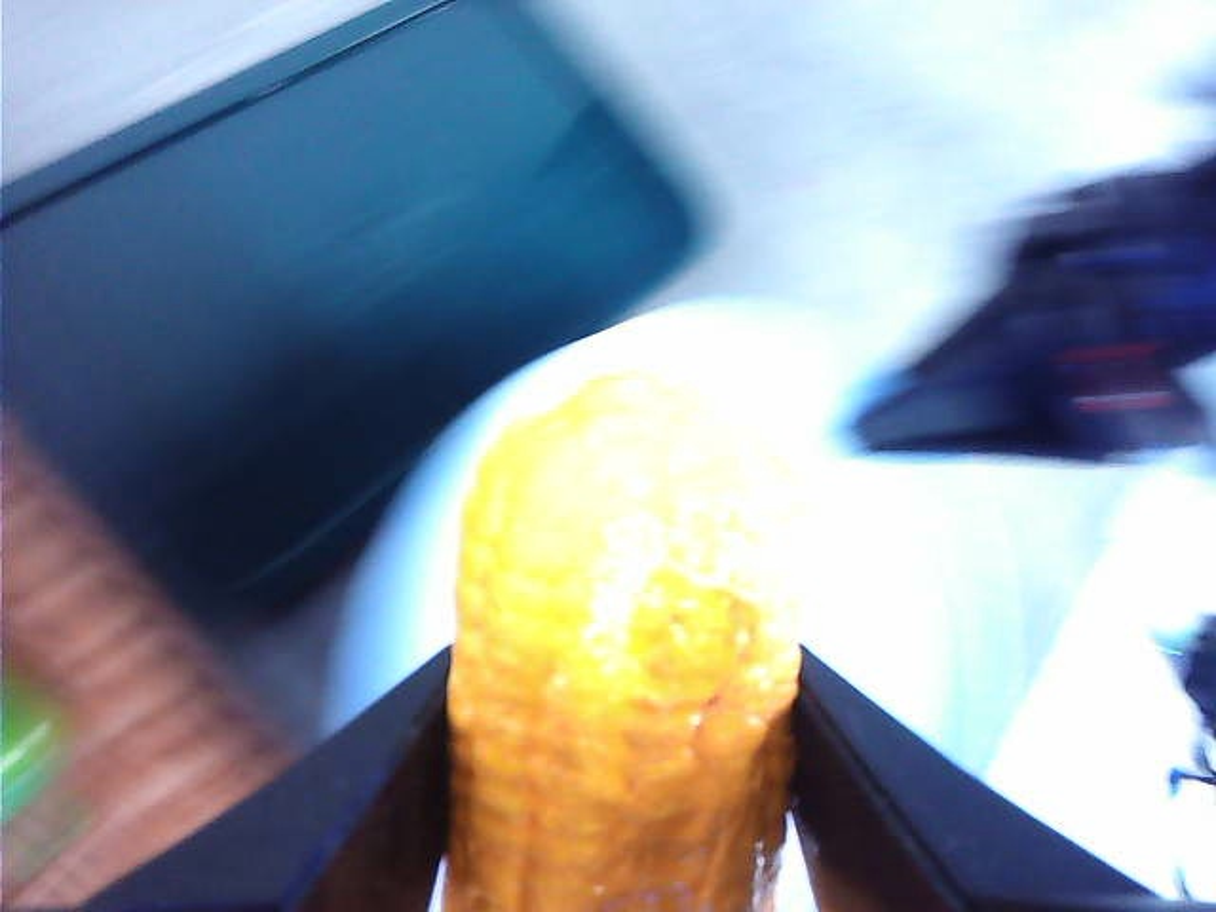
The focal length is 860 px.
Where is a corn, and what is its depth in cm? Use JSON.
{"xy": [622, 683], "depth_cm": 8.5}
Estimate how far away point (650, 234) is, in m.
0.393
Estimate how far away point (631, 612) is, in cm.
8.6
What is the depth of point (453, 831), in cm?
10.2
